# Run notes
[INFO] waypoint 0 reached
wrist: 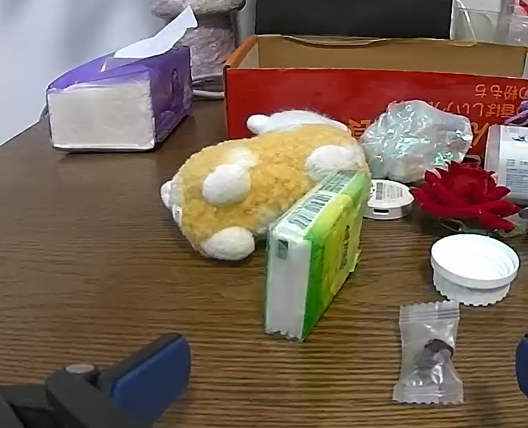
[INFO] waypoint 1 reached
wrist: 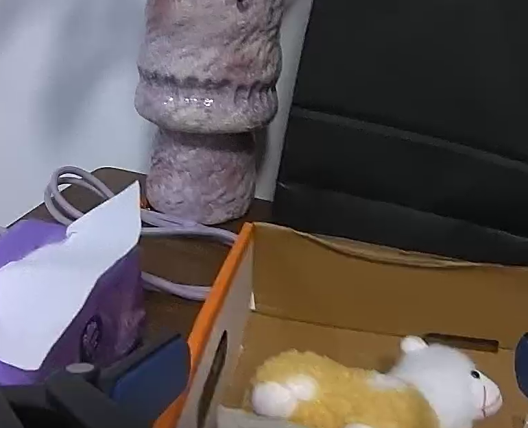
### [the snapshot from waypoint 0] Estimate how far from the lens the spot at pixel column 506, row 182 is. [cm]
Close to 29.0 centimetres.

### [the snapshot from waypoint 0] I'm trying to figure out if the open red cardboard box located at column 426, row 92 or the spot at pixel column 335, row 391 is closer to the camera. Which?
The nearer one is the spot at pixel column 335, row 391.

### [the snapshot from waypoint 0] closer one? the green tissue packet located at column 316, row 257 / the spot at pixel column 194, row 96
The green tissue packet located at column 316, row 257 is closest.

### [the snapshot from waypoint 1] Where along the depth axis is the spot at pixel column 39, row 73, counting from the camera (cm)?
Somewhere near 60.1 centimetres.

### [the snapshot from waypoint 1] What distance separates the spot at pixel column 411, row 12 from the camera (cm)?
Maybe 35.6 centimetres.

